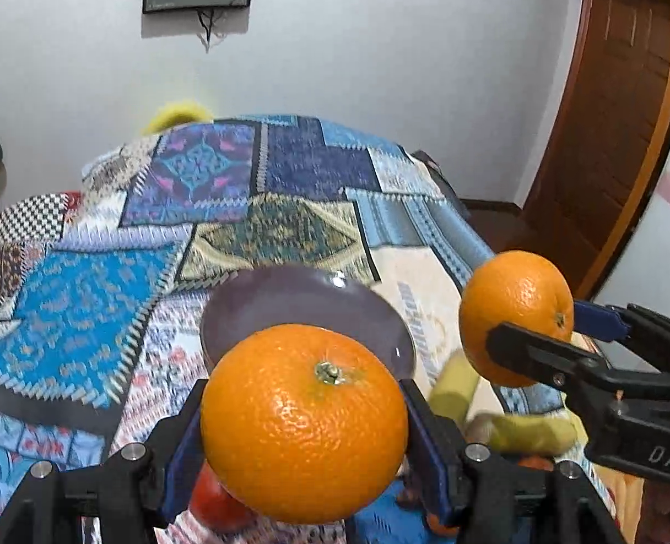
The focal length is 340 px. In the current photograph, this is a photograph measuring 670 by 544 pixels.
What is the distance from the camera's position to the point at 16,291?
0.32 meters

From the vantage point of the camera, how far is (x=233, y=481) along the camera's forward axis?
0.236 feet

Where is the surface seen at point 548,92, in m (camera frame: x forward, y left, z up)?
(1.644, -1.395, 1.179)

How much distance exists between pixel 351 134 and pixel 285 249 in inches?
15.75

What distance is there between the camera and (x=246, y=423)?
0.242 ft

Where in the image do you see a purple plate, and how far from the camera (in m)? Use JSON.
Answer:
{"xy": [263, 296], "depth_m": 0.329}

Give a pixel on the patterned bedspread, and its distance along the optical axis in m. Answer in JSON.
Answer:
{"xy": [86, 307], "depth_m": 0.287}

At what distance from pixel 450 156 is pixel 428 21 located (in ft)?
2.57

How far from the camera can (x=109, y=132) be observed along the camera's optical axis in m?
1.07

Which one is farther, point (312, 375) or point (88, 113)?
point (88, 113)

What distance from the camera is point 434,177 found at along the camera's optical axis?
1.60 metres

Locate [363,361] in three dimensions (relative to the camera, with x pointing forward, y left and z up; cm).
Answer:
(9.6, -0.8, -2.6)

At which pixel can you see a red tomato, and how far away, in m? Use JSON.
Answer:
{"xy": [219, 505], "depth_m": 0.143}

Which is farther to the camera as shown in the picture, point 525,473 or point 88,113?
point 88,113

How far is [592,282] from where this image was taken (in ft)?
3.56

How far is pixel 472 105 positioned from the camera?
158.2 centimetres

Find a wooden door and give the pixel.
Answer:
(610,109)

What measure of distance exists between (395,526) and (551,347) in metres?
0.16

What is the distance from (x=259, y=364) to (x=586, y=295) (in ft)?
4.87

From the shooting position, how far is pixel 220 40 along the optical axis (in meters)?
1.03

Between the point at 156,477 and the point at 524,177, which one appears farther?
the point at 524,177
